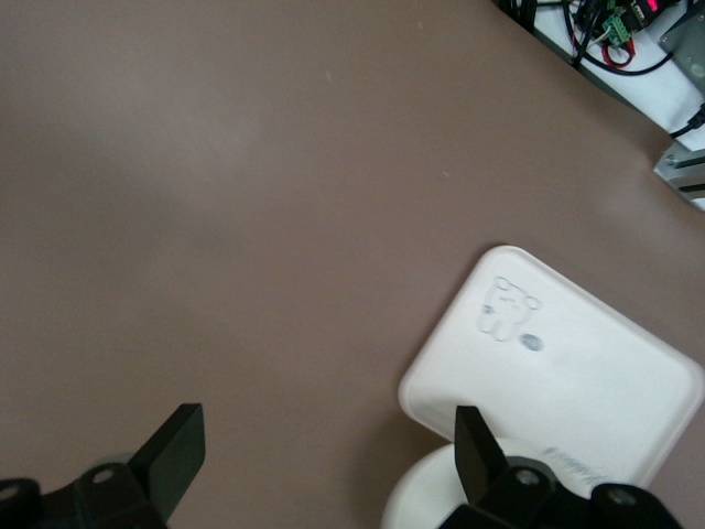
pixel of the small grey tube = not in view
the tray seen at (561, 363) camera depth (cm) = 48.7
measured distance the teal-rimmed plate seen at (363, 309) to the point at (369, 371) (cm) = can't see any teal-rimmed plate
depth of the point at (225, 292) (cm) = 46.1
